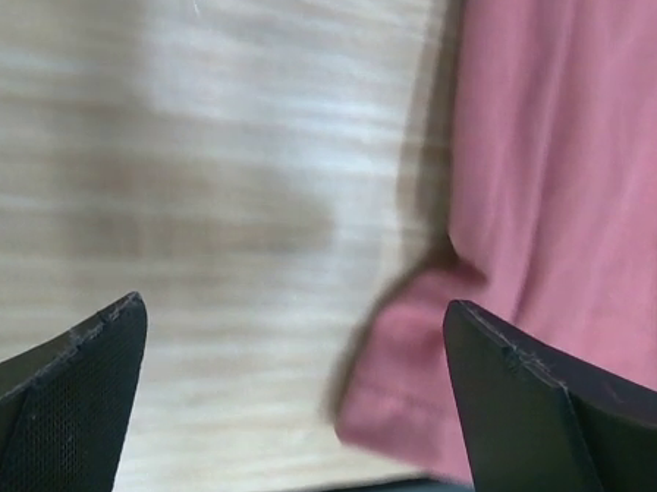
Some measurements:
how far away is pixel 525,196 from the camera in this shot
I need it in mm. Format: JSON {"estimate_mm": 184}
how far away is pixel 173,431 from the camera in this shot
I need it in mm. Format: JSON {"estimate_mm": 182}
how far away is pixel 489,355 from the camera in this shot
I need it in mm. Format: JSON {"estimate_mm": 114}
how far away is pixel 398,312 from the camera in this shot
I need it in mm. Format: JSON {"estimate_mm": 196}
